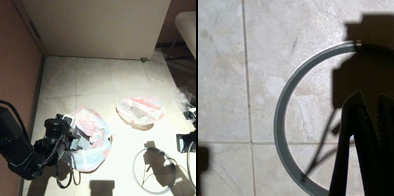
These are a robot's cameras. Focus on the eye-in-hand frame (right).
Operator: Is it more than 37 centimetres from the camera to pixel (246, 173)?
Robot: yes
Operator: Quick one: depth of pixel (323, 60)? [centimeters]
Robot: approx. 52.4 centimetres
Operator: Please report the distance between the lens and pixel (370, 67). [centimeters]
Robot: approx. 51.2 centimetres
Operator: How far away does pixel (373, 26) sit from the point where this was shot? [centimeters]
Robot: approx. 50.3 centimetres
